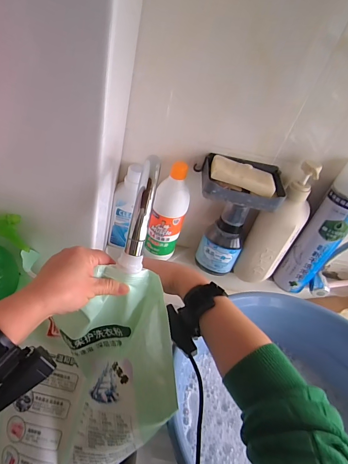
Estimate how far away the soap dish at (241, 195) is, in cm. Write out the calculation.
Endpoints: (195, 170), (284, 188)
Real size ≈ 15.4 cm
Size in the image = √((284 - 195)² + (188 - 170)²) = 91 px
Focal length ≈ 310 px
Distance = focal length · real size / size in the image = 310 · 15.4 / 91 = 52.5 cm
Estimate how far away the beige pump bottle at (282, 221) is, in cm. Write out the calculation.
Endpoints: (316, 164), (242, 280)
Real size ≈ 25.3 cm
Size in the image = √((316 - 242)² + (280 - 164)²) = 138 px
Distance = focal length · real size / size in the image = 310 · 25.3 / 138 = 56.8 cm
